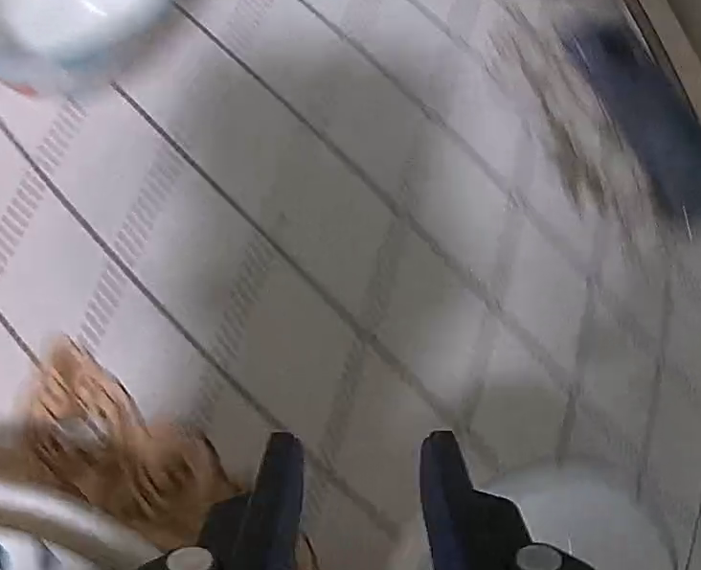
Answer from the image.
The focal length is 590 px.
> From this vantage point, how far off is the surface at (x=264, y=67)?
29.1 centimeters
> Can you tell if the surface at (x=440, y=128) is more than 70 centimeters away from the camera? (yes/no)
No
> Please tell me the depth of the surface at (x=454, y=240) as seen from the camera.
29.6 centimeters
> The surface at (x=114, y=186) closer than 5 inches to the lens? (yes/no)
No
